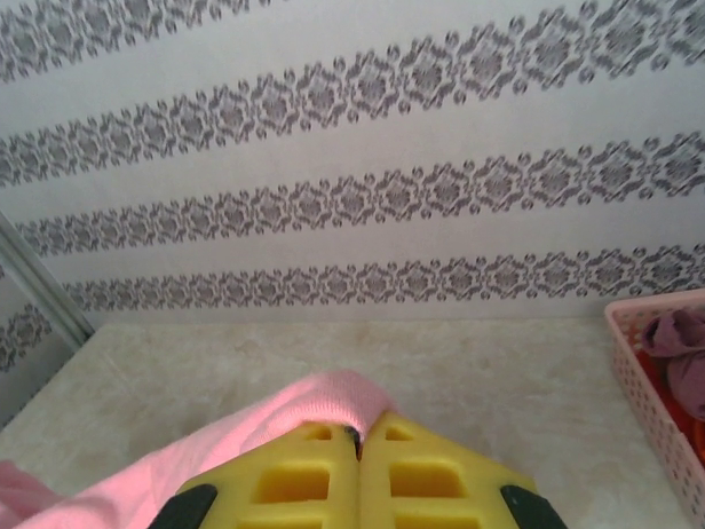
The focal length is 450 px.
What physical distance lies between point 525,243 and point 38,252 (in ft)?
2.677

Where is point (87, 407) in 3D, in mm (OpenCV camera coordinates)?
(-414, 223, 702)

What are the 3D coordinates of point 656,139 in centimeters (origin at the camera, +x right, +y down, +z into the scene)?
(29.9, -12.4, 43.5)

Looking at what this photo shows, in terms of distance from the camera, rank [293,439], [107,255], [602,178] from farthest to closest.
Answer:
[107,255], [602,178], [293,439]

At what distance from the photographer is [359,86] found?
1.587ft

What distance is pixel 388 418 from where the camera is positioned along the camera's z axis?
86mm

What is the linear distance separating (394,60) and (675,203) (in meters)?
0.332

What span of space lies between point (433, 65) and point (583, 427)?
0.404 metres

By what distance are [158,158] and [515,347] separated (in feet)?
1.759

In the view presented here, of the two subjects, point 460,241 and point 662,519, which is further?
point 460,241

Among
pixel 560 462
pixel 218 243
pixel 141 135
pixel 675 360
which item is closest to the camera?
pixel 675 360

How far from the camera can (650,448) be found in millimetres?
429

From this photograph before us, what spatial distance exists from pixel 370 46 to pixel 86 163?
452 mm

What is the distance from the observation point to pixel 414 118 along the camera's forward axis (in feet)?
1.605

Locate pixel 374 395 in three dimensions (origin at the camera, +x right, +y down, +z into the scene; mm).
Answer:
(4, 26, 90)

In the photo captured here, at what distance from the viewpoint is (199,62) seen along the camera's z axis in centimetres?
51.5

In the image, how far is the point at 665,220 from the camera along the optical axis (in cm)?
48.0

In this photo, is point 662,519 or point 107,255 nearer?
point 662,519

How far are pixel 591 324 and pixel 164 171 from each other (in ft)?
1.979

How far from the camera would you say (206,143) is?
579mm

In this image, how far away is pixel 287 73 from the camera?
497mm

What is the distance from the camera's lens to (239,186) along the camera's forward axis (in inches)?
23.78

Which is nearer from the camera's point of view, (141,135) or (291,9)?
(291,9)
